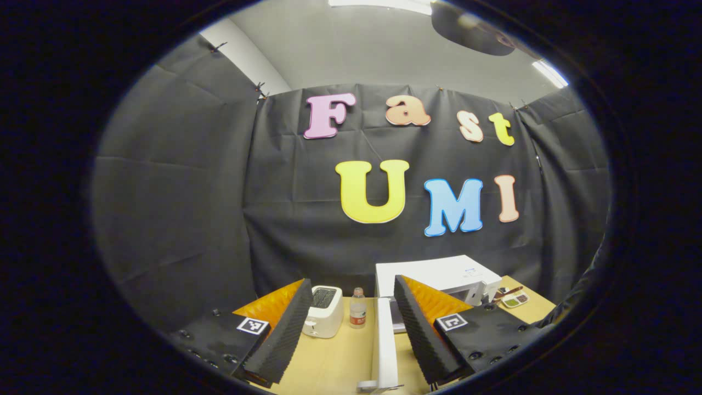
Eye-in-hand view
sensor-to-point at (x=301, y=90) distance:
0.919 metres.
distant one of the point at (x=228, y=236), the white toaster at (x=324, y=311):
The point at (x=228, y=236).
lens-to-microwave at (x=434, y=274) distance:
0.526 metres.
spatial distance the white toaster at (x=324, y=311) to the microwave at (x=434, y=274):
0.404 metres.
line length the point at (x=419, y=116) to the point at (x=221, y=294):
1.482 metres.
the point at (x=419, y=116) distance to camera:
0.849 metres.
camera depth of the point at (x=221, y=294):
0.532 metres.
